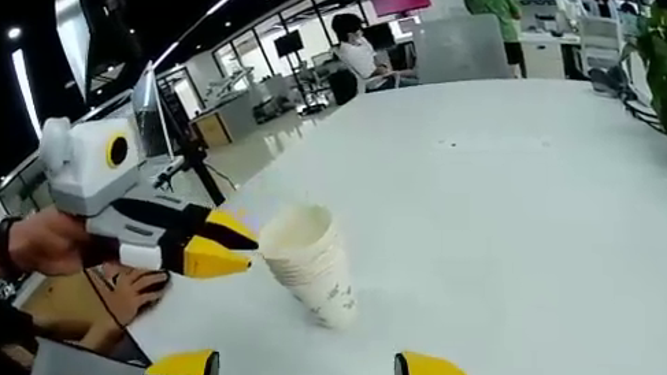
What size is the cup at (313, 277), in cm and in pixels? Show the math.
Real size ≈ 12.8 cm
Opposite edges: (286, 210), (333, 327)
Size in pixels = √((333 - 286)² + (327 - 210)²) = 126 px
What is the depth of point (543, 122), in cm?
45.2
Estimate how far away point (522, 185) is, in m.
0.340
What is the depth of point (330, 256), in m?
0.236
